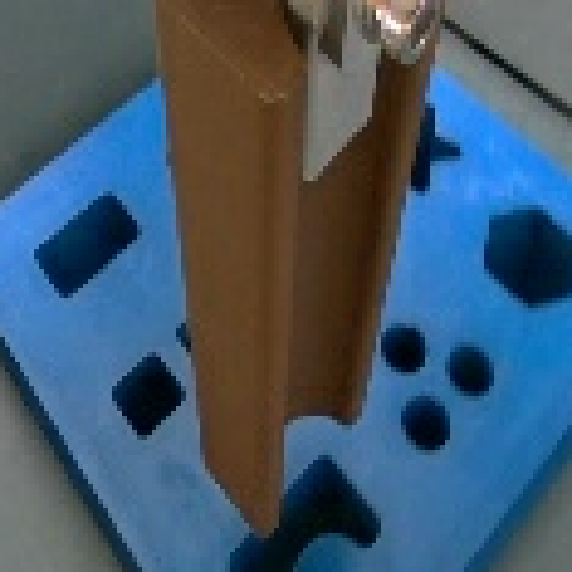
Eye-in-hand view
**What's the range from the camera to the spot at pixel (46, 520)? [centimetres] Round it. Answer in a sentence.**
Seen from the camera, the spot at pixel (46, 520) lies at a depth of 33 centimetres.

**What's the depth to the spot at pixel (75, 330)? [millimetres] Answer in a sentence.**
Relative to the camera, the spot at pixel (75, 330) sits at a depth of 318 millimetres.

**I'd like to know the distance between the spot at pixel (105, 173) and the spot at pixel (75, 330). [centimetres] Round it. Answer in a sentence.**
Going straight from the spot at pixel (105, 173) to the spot at pixel (75, 330) covers 7 centimetres.

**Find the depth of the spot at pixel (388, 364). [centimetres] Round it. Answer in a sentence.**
In camera coordinates, the spot at pixel (388, 364) has a depth of 33 centimetres.

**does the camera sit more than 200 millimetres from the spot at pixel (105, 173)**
yes

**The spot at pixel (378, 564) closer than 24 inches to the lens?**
yes

